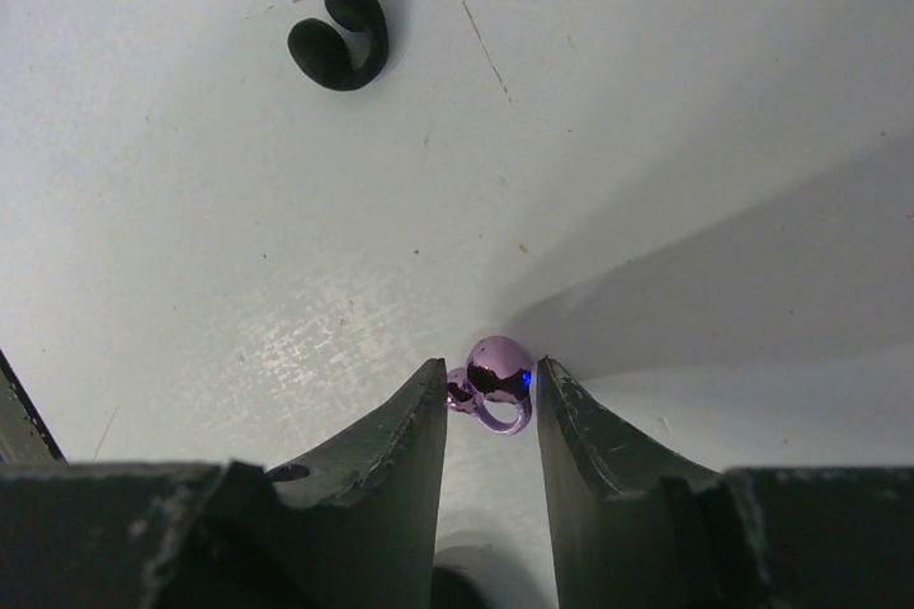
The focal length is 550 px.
the black earbud horizontal side vs hand: left
the black earbud axial distance ahead of gripper (inches): 2.2
